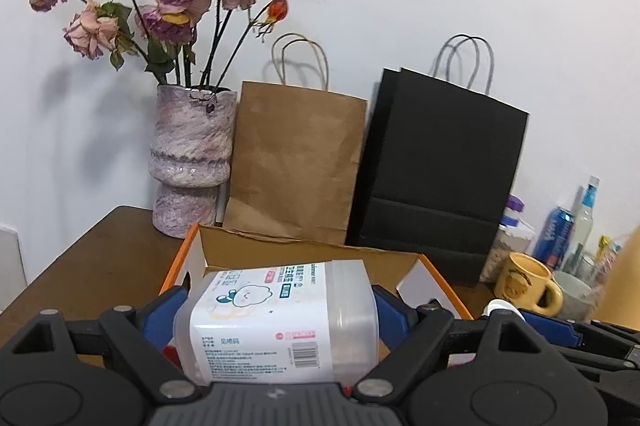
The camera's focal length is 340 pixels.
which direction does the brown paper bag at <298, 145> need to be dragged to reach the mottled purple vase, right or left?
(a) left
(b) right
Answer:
(a) left
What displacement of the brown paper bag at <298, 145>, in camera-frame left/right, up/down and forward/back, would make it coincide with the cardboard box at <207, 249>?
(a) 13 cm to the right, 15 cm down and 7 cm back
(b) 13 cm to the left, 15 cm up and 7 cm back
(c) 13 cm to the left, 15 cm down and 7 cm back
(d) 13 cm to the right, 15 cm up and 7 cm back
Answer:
(c) 13 cm to the left, 15 cm down and 7 cm back
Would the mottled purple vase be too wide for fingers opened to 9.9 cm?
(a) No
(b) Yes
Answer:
(b) Yes
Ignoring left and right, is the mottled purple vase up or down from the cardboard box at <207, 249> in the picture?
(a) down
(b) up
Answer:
(b) up
